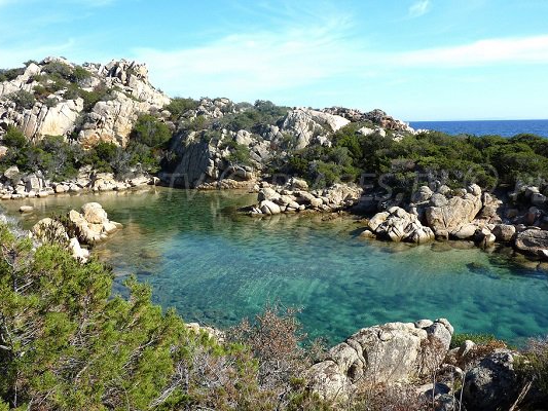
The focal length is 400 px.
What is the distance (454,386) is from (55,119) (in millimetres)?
60090

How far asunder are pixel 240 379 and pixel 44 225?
23775 millimetres

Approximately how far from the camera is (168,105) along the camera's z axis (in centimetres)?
7463

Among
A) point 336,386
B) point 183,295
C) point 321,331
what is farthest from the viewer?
point 183,295

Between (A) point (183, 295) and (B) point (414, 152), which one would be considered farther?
(B) point (414, 152)

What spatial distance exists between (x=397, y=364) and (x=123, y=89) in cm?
7230

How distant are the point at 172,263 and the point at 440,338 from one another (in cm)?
1589

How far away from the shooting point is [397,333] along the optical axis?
12451mm

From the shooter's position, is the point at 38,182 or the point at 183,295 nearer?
the point at 183,295

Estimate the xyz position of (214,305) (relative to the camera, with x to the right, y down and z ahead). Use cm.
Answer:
(-271, 455, 1817)

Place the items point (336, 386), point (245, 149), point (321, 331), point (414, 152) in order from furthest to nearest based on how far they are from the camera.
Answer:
point (245, 149) → point (414, 152) → point (321, 331) → point (336, 386)

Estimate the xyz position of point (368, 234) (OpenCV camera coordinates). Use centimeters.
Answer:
(704, 218, 3008)

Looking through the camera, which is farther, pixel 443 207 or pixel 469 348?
pixel 443 207

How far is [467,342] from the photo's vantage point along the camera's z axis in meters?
12.9

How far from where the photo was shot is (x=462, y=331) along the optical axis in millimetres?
16290

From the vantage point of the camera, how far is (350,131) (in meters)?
58.2

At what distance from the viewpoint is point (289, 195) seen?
136 ft

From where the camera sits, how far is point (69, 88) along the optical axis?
208ft

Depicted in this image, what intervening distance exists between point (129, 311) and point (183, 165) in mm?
51646

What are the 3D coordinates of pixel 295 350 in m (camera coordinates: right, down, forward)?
(0.54, 3.67, 10.15)

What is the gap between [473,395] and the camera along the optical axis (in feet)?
28.7

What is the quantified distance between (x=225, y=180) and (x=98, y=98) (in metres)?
26.8

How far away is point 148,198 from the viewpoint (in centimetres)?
4502
